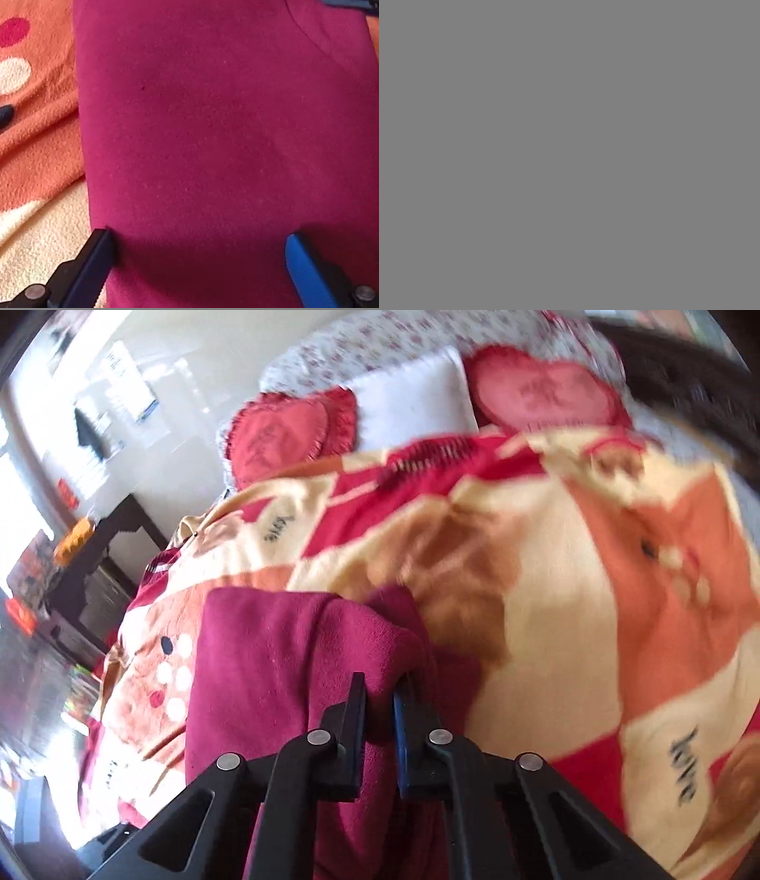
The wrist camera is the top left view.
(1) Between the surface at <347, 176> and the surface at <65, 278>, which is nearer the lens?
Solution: surface at <65, 278>
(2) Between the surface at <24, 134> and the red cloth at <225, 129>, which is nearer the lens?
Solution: red cloth at <225, 129>
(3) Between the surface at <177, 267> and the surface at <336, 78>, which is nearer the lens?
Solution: surface at <177, 267>
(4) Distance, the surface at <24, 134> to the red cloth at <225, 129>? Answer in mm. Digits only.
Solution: 133
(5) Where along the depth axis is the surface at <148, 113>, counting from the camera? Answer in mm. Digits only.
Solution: 129
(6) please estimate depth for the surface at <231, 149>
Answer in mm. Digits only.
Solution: 129
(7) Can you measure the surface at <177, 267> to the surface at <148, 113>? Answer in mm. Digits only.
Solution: 69
